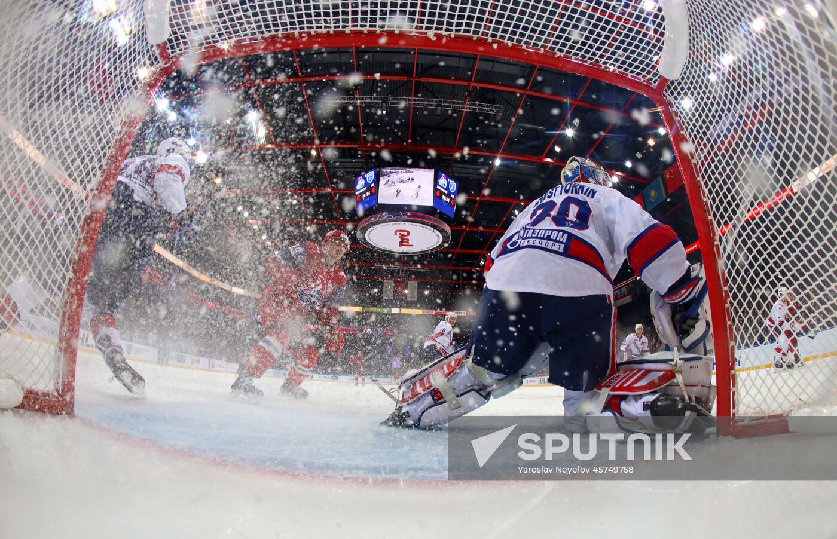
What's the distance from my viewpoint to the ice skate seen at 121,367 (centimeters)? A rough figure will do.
215
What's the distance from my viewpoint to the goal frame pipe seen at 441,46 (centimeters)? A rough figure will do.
186
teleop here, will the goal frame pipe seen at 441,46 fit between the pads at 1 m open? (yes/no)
no
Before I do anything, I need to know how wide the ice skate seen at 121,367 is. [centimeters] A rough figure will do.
10
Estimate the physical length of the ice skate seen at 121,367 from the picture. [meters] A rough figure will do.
0.31
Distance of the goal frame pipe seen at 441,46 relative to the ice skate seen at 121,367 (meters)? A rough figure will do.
1.87
